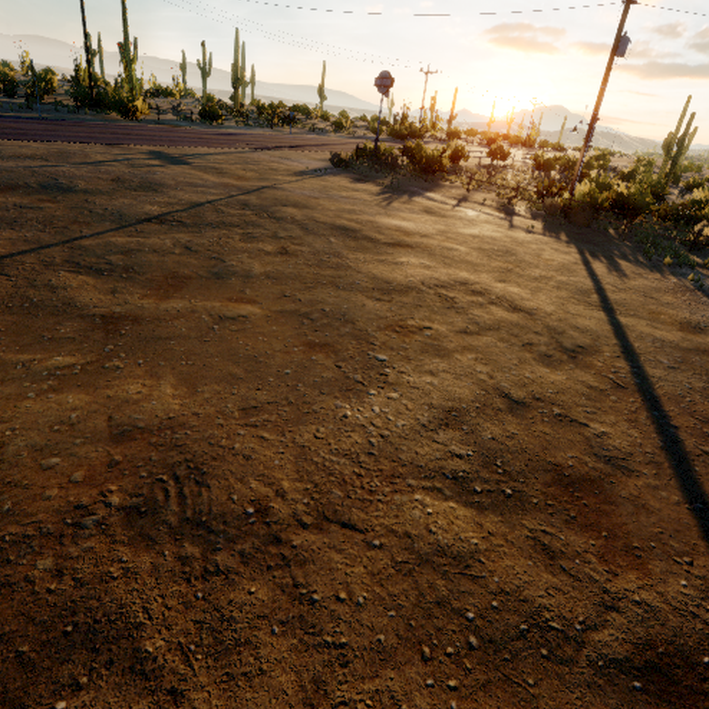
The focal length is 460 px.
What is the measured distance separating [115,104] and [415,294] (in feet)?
94.4

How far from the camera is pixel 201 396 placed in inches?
213

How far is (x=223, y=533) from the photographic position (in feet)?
12.5

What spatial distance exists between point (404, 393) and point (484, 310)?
356cm

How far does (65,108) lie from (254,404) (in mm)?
34393

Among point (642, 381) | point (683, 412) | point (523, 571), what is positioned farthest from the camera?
point (642, 381)

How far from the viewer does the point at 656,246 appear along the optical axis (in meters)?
16.0

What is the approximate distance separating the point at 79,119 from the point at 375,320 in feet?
90.3

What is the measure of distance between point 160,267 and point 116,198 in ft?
17.0

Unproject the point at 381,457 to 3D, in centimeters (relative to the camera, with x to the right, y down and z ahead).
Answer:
(29, 105, 478)

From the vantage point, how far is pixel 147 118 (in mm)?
32169

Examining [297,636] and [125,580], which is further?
[125,580]

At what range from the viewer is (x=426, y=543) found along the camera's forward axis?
3854mm

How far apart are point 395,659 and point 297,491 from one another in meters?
1.60

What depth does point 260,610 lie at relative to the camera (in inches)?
128

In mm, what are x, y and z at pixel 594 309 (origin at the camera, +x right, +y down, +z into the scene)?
(5185, -983, 9484)

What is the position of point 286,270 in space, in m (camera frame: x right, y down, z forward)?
(-1.35, -1.71, 9.32)

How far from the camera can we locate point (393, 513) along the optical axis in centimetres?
413

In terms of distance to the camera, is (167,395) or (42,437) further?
(167,395)

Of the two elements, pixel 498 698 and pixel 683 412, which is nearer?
pixel 498 698

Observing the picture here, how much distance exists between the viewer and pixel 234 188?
15.1 metres

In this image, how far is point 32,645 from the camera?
3010 mm

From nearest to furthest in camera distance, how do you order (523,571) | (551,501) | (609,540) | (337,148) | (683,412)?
(523,571) < (609,540) < (551,501) < (683,412) < (337,148)
